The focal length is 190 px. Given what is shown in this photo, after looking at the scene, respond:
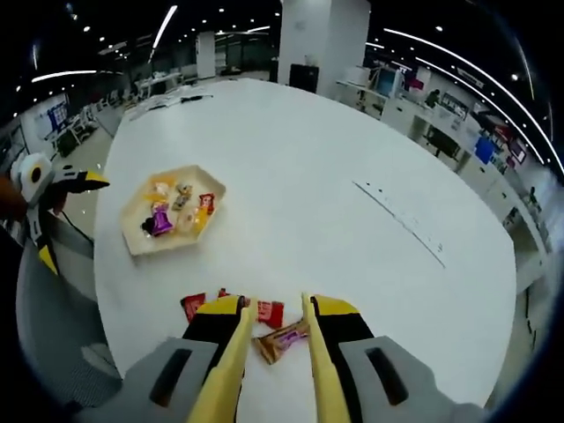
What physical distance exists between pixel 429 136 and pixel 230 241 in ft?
10.763

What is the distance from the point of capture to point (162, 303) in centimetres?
20.5

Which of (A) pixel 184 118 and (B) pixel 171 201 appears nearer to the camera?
(B) pixel 171 201

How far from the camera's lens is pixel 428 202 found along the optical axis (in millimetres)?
385

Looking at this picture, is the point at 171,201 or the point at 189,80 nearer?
the point at 171,201

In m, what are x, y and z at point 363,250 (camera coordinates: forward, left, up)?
(0.285, -0.141, -0.059)

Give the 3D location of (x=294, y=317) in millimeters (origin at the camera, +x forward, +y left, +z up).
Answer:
(213, -21, -131)

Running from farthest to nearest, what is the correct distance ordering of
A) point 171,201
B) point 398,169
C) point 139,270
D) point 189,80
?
1. point 189,80
2. point 398,169
3. point 171,201
4. point 139,270

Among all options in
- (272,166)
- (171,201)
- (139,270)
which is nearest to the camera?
(139,270)

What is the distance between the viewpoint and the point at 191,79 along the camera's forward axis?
391.3cm

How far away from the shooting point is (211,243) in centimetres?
27.9

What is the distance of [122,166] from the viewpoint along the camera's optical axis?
42.0 cm

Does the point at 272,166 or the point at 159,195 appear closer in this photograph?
the point at 159,195

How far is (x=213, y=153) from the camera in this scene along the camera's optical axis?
45.0cm

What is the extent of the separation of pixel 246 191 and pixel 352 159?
12.22 inches

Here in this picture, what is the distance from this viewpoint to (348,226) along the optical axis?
316mm

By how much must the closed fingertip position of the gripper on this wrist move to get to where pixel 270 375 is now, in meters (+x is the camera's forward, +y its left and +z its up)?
(0.032, 0.022, -0.135)

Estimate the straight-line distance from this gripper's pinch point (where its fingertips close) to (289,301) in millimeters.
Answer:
116

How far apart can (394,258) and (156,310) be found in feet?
1.272

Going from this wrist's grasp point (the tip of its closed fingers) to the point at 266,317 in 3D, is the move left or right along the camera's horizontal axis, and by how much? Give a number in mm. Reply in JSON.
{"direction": "left", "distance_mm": 26}

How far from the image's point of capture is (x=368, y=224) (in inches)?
12.71

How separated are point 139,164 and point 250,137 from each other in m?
0.347

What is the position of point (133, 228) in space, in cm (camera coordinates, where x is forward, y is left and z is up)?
(27.0, 27.0, -2.5)

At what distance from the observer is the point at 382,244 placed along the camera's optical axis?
0.294m

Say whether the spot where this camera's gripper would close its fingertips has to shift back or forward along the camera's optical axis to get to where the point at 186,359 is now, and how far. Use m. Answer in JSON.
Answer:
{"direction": "back", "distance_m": 0.082}

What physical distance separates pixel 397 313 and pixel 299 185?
303 millimetres

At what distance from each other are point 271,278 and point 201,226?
0.415 ft
